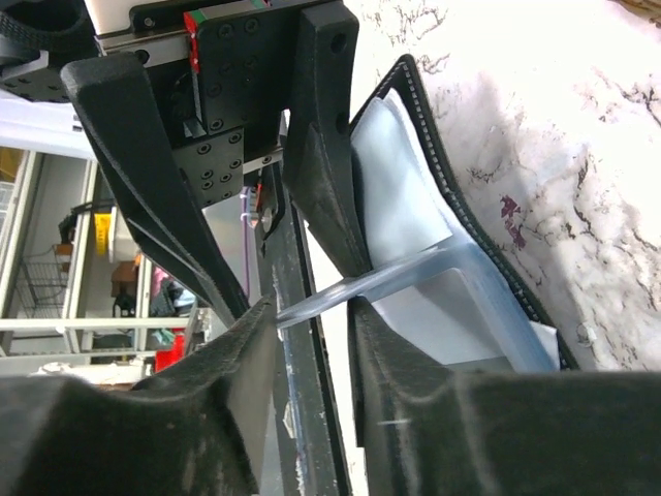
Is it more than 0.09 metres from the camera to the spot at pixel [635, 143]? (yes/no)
Yes.

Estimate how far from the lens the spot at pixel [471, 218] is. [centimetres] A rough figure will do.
The distance between the lens and the spot at pixel [471, 218] is 15 centimetres.

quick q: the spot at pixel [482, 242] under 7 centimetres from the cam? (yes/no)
No.

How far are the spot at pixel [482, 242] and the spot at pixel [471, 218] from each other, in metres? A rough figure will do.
The spot at pixel [482, 242] and the spot at pixel [471, 218] sit about 0.01 metres from each other.

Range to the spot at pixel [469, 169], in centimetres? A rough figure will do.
The camera sees the spot at pixel [469, 169] at a depth of 20 centimetres.

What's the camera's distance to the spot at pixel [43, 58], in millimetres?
From the viewpoint of this photo, the spot at pixel [43, 58] is 204 millimetres away.

